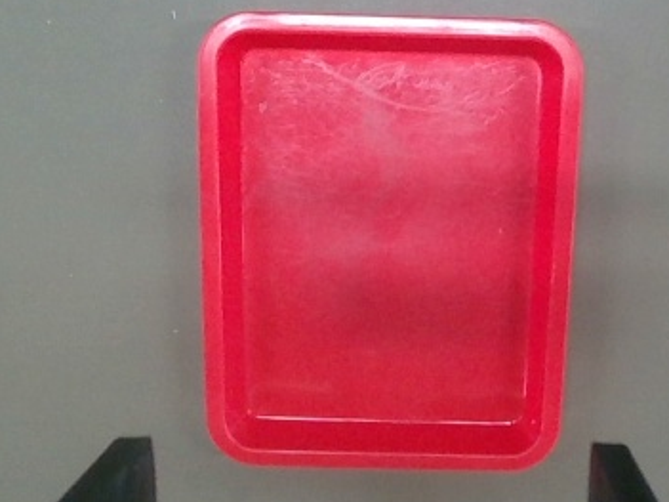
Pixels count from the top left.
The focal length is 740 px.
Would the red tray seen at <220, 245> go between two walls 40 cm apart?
Yep.

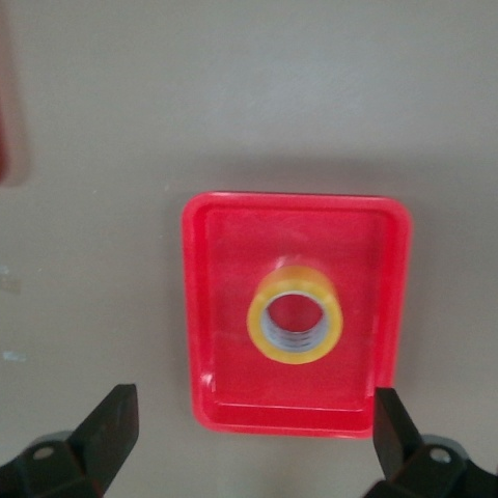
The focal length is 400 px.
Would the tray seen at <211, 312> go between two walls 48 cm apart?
Yep.

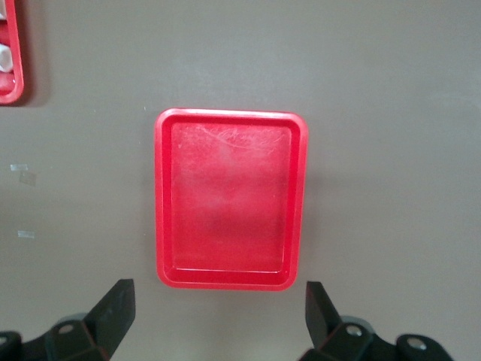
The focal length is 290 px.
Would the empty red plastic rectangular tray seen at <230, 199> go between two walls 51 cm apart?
Yep.

